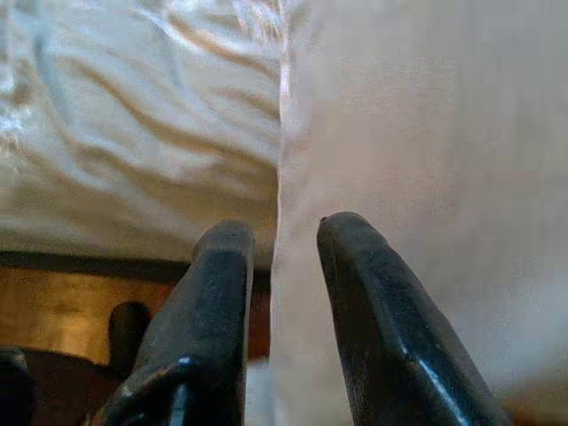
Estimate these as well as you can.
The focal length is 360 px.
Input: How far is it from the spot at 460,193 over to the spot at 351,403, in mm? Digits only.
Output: 101
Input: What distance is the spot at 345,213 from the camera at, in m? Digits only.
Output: 0.100
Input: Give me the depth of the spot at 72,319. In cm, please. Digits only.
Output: 69.2
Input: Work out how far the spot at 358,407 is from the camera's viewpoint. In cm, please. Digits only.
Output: 7.4
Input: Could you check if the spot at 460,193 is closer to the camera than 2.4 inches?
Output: No.
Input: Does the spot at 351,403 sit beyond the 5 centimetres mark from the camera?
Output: Yes.
